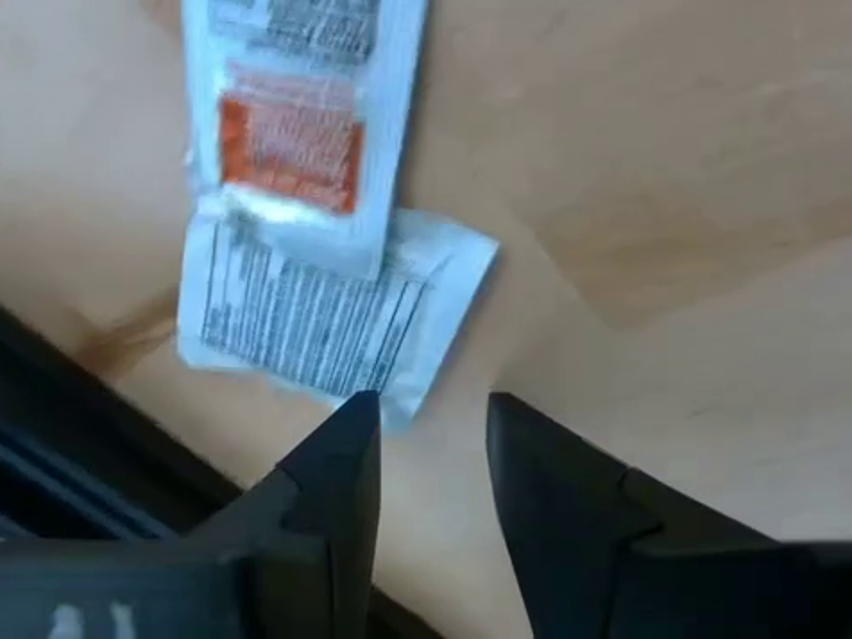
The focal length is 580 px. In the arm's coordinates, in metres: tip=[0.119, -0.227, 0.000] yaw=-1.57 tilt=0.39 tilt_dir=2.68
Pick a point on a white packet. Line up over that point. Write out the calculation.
White packet: pixel (299, 58)
Spot straight below the gripper: (441, 403)
Offset right in the image ~ -0.022 m
Offset up in the image ~ 0.063 m
Image right, in the arm's axes = (cos(yaw), sin(yaw)) = (cos(-1.57), sin(-1.57)) = (0.001, -1.000)
Image up, in the arm's axes = (-sin(yaw), cos(yaw)) = (1.000, 0.001)
Move = offset right * image right + offset up * image up = -0.022 * (0.001, -1.000) + 0.063 * (1.000, 0.001) = (0.063, 0.022) m
Goal = tip + move = (0.119, -0.227) + (0.063, 0.022) = (0.182, -0.205) m
Distance to move = sqrt(0.063**2 + 0.022**2) = 0.067 m
Lined up before the move (within 0.02 m)? 0.067 >= 0.02, so no
